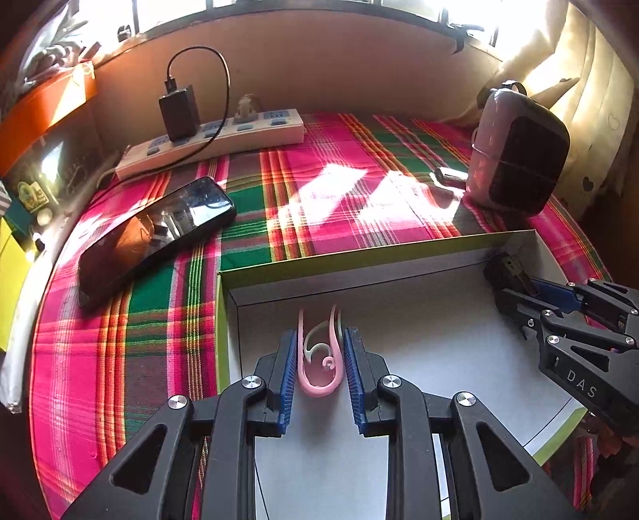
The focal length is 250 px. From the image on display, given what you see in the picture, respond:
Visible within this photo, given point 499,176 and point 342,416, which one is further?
point 499,176

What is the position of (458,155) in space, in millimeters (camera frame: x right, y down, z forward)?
(203, -170, 290)

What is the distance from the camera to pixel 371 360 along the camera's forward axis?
9.0 cm

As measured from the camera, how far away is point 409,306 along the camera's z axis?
0.145 meters

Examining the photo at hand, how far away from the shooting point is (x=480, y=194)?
199 mm

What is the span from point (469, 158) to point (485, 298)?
0.259 meters

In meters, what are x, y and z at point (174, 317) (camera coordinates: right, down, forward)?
(-0.093, 0.029, 0.137)

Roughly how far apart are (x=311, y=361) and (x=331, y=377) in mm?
12

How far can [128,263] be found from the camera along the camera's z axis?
0.147 meters

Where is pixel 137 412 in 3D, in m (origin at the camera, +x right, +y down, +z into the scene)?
(-0.109, 0.084, 0.099)

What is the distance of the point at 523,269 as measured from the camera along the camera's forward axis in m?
0.140

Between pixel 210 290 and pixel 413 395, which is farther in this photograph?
pixel 210 290

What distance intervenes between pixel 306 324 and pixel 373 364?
0.057m

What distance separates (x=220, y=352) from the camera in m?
0.095

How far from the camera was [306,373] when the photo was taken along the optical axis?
0.110m

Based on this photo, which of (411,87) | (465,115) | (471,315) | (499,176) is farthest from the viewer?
(465,115)

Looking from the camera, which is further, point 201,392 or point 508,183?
point 508,183

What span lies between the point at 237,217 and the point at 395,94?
0.386 metres

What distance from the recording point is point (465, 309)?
0.144 metres

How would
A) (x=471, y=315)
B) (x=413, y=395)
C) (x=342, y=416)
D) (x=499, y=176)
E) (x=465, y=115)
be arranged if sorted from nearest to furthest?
(x=413, y=395) < (x=342, y=416) < (x=471, y=315) < (x=499, y=176) < (x=465, y=115)

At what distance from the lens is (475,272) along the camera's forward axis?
0.529 feet

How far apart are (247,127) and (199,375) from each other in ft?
0.864

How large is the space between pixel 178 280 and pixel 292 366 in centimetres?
11.1
